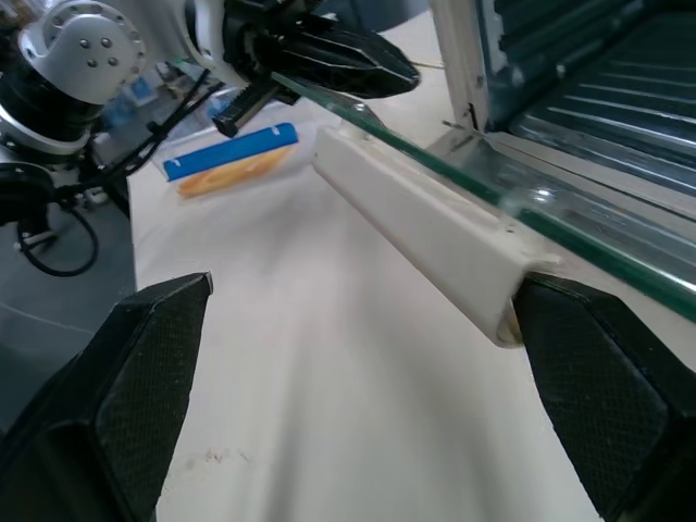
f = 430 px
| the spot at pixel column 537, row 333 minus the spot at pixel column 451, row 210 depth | -20 mm |
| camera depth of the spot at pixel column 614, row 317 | 69 mm |
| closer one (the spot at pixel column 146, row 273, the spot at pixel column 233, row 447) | The spot at pixel column 233, row 447 |
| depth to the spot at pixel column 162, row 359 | 75 mm |
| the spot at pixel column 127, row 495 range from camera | 61 mm |
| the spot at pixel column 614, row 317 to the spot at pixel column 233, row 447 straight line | 181 mm |
